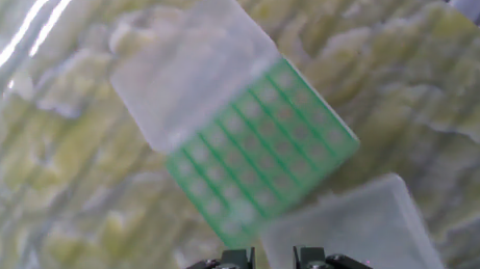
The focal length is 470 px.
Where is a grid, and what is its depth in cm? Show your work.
Position in the image: (276, 140)
Endpoints: (198, 209), (323, 101)
Apparent span = √((323 − 198)² + (209 − 101)²) = 165 px
Actual span ≈ 12.2 cm
Depth = focal length × actual span / apparent span = 470 × 12.2 / 165 = 34.8 cm
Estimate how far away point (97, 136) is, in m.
0.484
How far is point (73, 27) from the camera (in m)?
0.482
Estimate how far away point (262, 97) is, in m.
0.351
